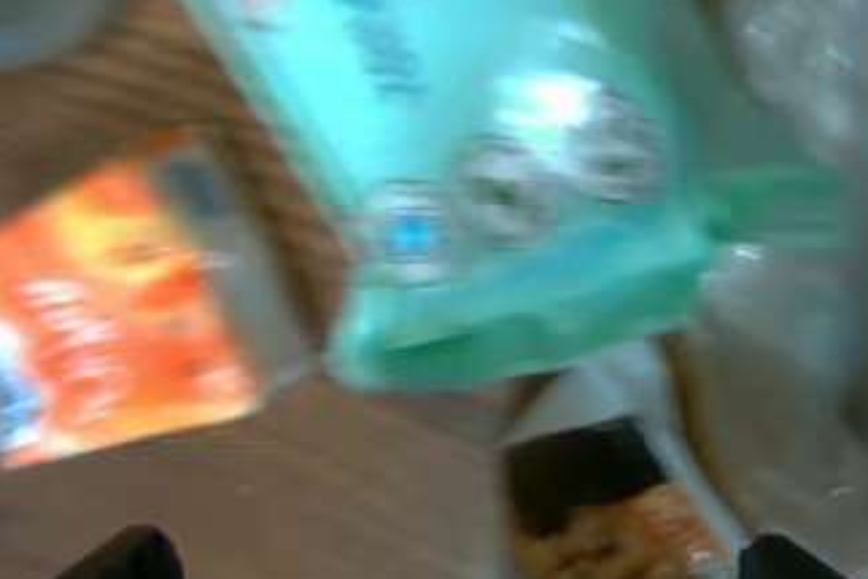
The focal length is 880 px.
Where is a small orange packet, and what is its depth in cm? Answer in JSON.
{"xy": [103, 311], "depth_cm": 15.6}
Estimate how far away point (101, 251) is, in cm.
15.2
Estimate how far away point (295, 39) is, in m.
0.113
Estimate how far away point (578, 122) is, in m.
0.103
